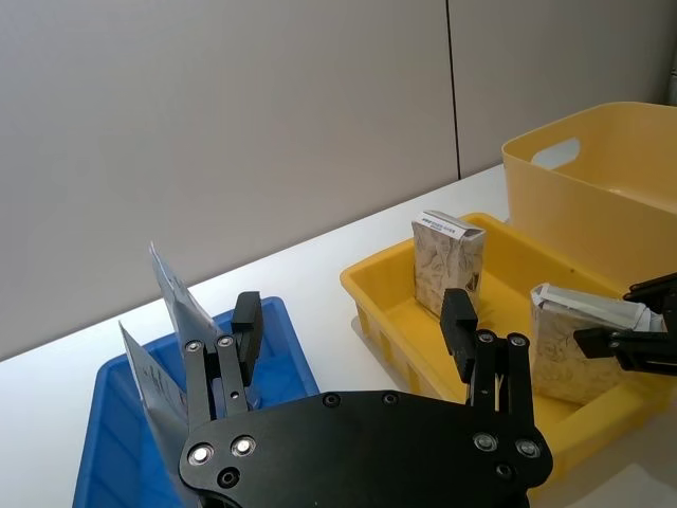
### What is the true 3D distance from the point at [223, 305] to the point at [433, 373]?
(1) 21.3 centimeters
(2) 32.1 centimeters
2

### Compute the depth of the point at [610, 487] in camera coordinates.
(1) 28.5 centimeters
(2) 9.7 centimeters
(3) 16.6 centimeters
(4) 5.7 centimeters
1

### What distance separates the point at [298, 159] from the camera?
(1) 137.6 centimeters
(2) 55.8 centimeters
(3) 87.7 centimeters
2

